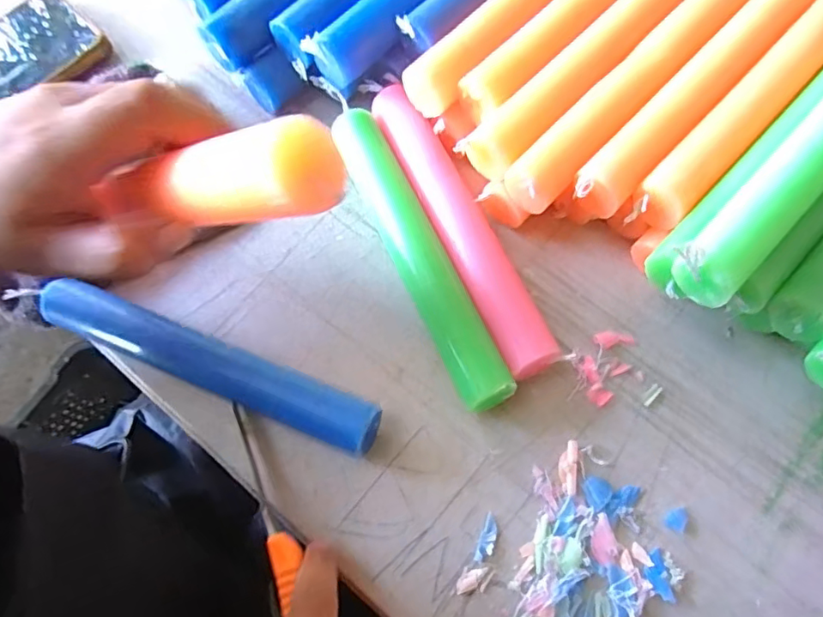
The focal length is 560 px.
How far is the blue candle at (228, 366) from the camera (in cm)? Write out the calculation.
Edges: (38, 291), (376, 436)
Real span ~ 19.7 cm
Apparent span = sqrt((376 - 38)**2 + (436 - 291)**2) = 368 px
Distance = focal length * real span / apparent span = 560 * 19.7 / 368 = 30.0 cm
